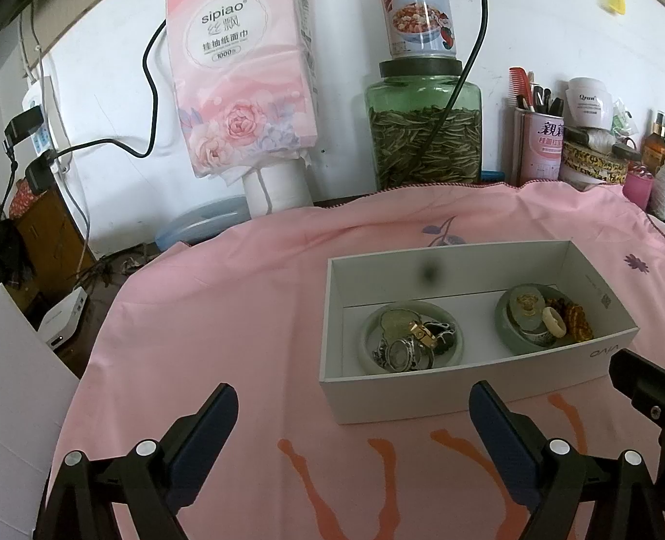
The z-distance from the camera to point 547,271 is 0.186 m.
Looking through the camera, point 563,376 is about 0.122 m away.
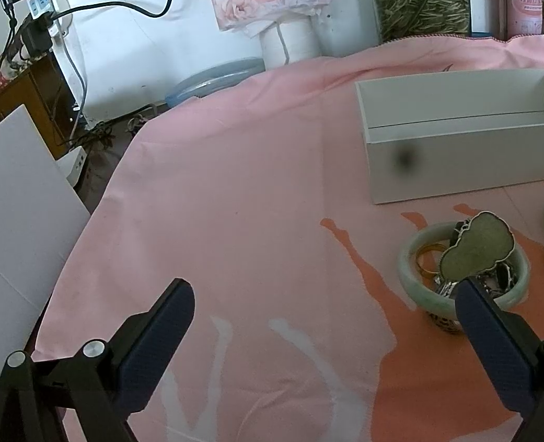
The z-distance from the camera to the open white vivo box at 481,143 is 0.152 m.
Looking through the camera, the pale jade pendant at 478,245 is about 0.135 m away.
